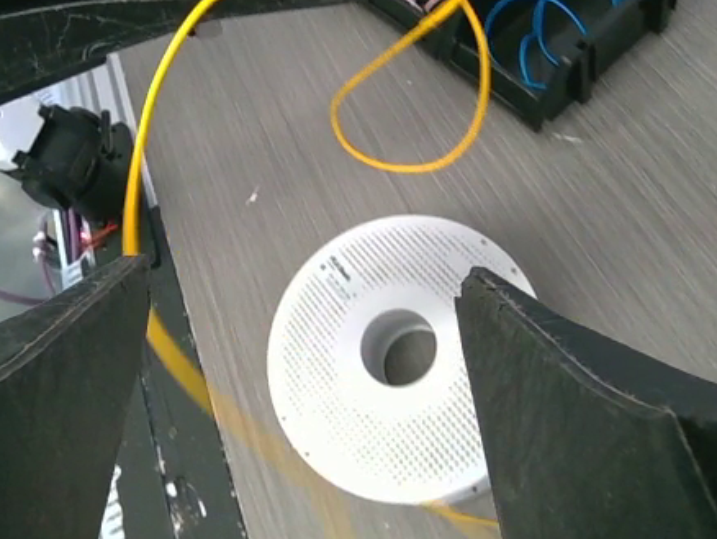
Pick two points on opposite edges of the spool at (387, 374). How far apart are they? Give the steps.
True size ~ 19.7 cm
Opposite edges: (359, 495), (424, 216)
Apparent size = sqrt((424 - 359)**2 + (495 - 216)**2) = 286 px
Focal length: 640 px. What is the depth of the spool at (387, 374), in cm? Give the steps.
Distance from the camera = focal length * true size / apparent size = 640 * 19.7 / 286 = 44.1 cm
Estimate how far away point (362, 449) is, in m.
0.42
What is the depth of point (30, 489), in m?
0.09
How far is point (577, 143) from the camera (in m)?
0.53
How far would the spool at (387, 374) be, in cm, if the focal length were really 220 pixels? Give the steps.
Distance from the camera = focal length * true size / apparent size = 220 * 19.7 / 286 = 15.2 cm
